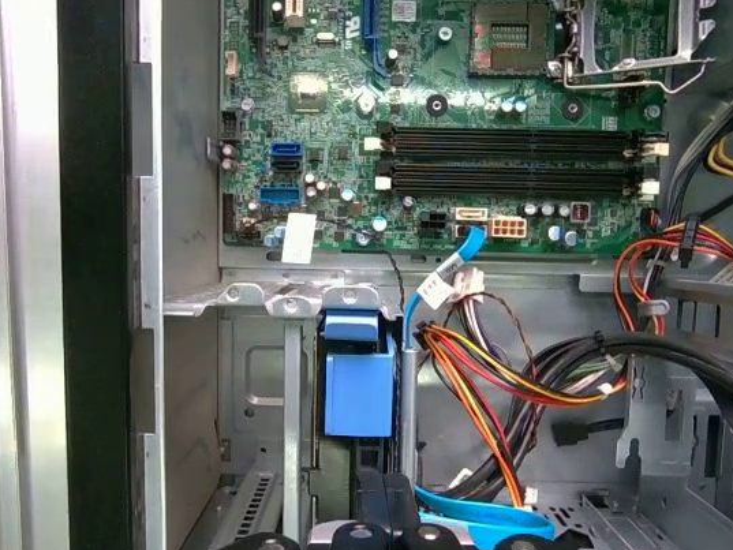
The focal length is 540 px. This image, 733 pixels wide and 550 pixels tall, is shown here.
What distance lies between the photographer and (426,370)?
329 mm

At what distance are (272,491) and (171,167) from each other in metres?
0.18

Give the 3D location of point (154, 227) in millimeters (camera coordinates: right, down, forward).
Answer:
(-63, -14, 158)

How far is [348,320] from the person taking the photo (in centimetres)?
16.6

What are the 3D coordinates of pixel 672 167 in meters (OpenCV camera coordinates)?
(0.176, -0.062, 0.316)

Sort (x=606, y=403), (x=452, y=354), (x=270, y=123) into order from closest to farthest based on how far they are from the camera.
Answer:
(x=452, y=354), (x=270, y=123), (x=606, y=403)

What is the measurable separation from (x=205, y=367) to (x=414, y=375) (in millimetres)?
155

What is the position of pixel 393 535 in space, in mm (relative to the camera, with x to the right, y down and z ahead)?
(6, 58, 119)

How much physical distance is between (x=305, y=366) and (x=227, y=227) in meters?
0.15

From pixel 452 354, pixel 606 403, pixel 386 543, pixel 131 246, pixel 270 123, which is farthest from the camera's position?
pixel 606 403

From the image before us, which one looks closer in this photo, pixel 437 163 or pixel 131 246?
pixel 131 246

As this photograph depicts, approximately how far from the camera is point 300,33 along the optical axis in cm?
30.3

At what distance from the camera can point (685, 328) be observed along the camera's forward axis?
301 mm

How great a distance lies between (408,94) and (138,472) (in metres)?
0.24

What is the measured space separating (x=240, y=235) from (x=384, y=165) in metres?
0.09

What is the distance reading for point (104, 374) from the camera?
15.3 cm

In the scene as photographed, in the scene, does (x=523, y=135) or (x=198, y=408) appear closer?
(x=198, y=408)

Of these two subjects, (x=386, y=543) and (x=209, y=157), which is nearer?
(x=386, y=543)

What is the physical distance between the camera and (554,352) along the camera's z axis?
11.19 inches

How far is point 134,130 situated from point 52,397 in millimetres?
251

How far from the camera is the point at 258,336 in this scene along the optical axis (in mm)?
327

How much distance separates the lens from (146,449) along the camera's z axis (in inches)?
6.31

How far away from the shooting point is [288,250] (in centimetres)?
24.7
